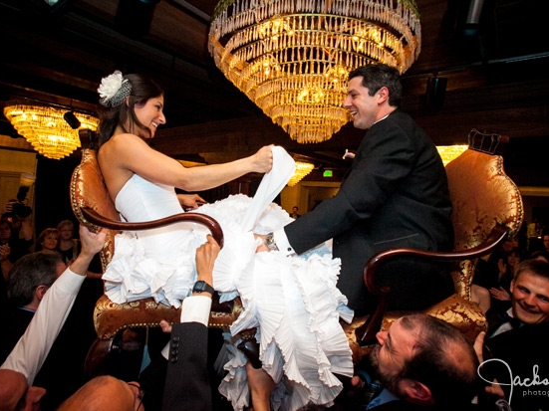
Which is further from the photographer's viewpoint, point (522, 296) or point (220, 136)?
point (220, 136)

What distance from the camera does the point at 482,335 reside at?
148cm

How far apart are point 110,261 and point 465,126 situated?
4685 mm

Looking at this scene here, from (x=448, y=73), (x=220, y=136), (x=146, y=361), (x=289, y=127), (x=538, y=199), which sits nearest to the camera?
(x=146, y=361)

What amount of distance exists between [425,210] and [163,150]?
23.2 feet

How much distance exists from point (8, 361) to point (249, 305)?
3.79 feet

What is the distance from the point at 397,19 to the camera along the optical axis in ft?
6.52

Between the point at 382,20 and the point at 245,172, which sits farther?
the point at 382,20

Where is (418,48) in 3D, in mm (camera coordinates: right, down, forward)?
(1032, -1125, 2378)

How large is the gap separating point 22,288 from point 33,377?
0.65 metres

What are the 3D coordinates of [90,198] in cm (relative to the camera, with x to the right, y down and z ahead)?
(-91, -3, 167)

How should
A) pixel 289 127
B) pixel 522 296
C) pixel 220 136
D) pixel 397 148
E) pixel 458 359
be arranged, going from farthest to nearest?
pixel 220 136 → pixel 289 127 → pixel 522 296 → pixel 397 148 → pixel 458 359

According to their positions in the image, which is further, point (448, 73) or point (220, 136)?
point (220, 136)

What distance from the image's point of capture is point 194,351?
1.02m

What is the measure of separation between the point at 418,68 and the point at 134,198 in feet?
11.6

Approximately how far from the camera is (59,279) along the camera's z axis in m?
1.68

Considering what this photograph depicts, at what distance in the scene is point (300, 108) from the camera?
8.79 feet

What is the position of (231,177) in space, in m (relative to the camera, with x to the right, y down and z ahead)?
(-0.21, -0.13, 1.60)

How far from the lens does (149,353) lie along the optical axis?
2578 mm

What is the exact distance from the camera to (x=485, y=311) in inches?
118

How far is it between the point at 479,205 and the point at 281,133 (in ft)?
14.6

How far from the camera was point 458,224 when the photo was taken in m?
1.78

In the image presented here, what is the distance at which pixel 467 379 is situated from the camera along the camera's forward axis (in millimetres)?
1001
